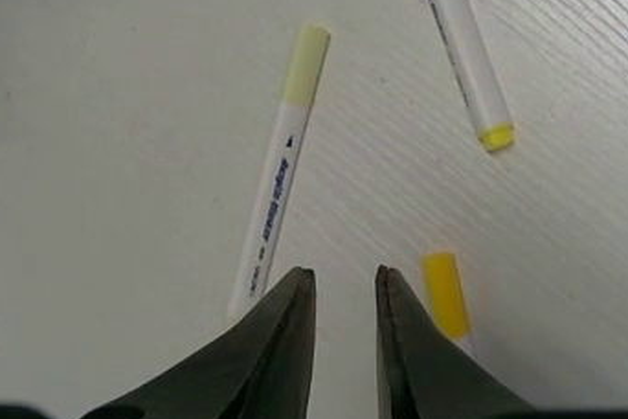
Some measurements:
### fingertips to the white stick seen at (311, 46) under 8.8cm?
No

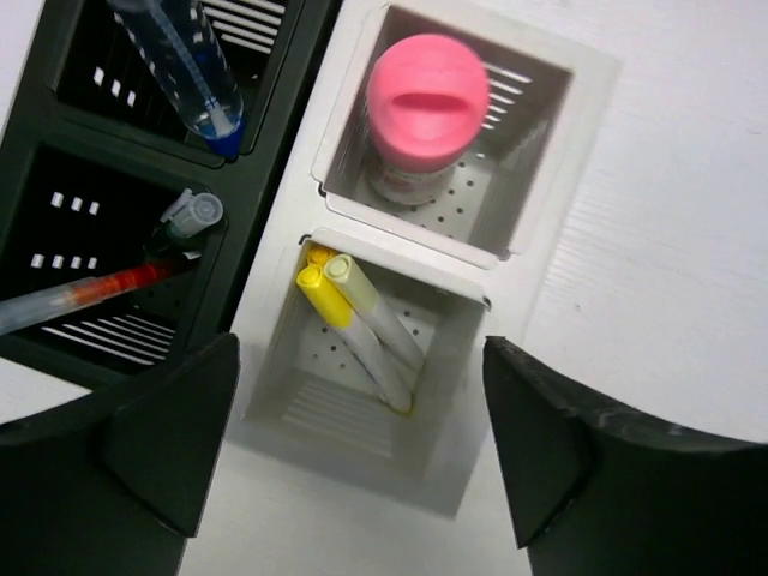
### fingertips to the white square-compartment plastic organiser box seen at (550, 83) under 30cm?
Yes

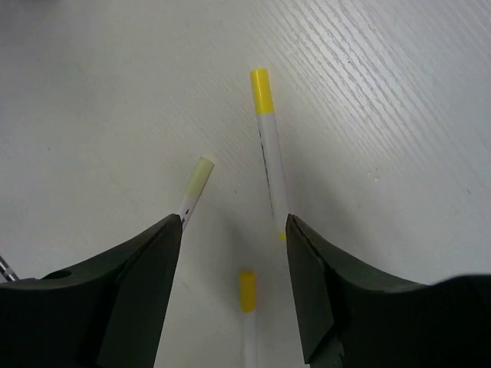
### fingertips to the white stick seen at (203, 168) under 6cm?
No

